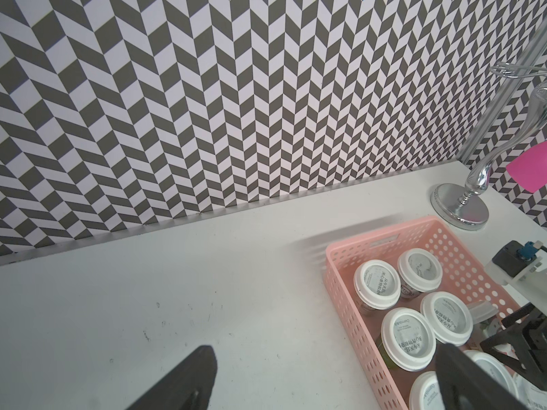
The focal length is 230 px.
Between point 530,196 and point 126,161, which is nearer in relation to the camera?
point 126,161

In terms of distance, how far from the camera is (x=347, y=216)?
1.683 ft

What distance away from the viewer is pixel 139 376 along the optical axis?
319 millimetres

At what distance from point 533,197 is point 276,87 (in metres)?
0.820

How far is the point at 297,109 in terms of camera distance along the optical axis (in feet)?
1.437

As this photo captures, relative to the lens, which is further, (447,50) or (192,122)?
(447,50)

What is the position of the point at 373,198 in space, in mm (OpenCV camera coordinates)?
(260, -15, 555)

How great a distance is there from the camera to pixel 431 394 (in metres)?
0.228

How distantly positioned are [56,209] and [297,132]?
416mm

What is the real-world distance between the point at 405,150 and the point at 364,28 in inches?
13.59

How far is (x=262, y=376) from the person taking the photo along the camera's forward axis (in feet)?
1.014

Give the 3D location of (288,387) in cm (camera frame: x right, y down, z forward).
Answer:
(2.1, 23.2, 29.9)

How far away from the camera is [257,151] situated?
47.0 cm

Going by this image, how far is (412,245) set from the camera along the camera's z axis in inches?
17.13

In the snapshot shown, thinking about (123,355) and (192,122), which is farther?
(192,122)

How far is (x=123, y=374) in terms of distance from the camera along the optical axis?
1.056 ft

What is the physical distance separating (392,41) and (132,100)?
438mm

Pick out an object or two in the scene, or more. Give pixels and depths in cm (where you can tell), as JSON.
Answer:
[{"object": "magenta wine glass", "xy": [534, 163]}, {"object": "chrome glass stand", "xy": [460, 213]}, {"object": "salmon-pink basket", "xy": [349, 312], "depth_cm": 30.5}]
